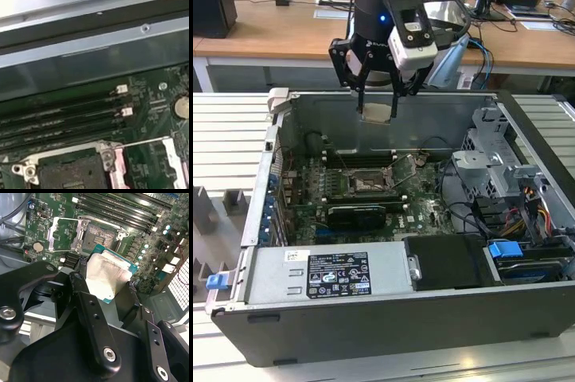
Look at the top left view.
Question: How far off is the cpu cover at pixel (151, 174) from whoever took this picture, in centimetres?
Answer: Approximately 33.4 cm.

Question: closer to camera: the spot at (108, 70) or the spot at (45, 53)?
Answer: The nearer one is the spot at (45, 53).

Question: whether the spot at (23, 29) is farther from the viewer than the spot at (8, 105)
Reply YES or NO.
Answer: NO

